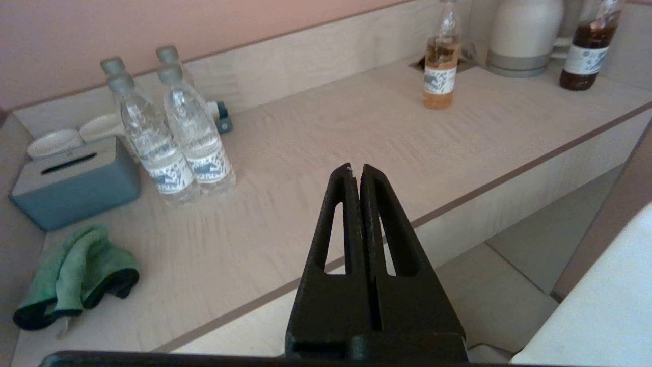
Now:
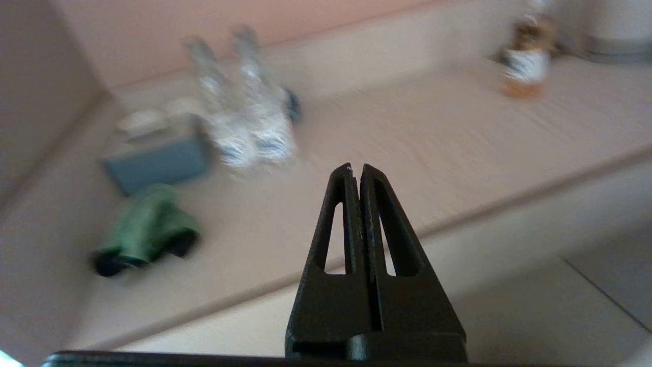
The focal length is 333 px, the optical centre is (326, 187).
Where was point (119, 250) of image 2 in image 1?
[50, 302]
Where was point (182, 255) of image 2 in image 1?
[121, 294]
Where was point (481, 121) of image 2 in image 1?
[404, 133]
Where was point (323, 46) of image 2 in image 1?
[251, 58]
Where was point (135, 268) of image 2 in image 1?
[67, 318]
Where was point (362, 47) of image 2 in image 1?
[291, 58]
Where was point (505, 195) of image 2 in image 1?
[427, 209]
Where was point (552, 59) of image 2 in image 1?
[461, 71]
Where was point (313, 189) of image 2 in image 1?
[252, 212]
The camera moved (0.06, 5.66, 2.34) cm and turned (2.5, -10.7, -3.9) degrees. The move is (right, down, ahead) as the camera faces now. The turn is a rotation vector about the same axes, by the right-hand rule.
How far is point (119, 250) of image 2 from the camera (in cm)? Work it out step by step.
Match in image 1: (50, 302)
Lens distortion: small
Without the rotation = (50, 302) rotated by (-2.5, 10.7, 3.9) degrees = (132, 288)
Shift in y = 288 - 250 = 38 px
Pixels from centre = 288 - 187 = 101 px
Depth = (focal length * move down - pixels from centre * move ahead) / shift = (333 * 5.66 - 101 * 2.34) / 38 = (1884.78 - 236.34) / 38 = 1648.44 / 38 = 43.4 cm
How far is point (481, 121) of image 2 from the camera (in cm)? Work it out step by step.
Match in image 1: (404, 133)
Lens distortion: small
Without the rotation = (404, 133) rotated by (-2.5, 10.7, 3.9) degrees = (476, 153)
Shift in y = 153 - 121 = 32 px
Pixels from centre = 153 - 187 = -34 px
Depth = (focal length * move down - pixels from centre * move ahead) / shift = (333 * 5.66 - (-34) * 2.34) / 32 = (1884.78 - (-79.56)) / 32 = 1964.34 / 32 = 61.4 cm
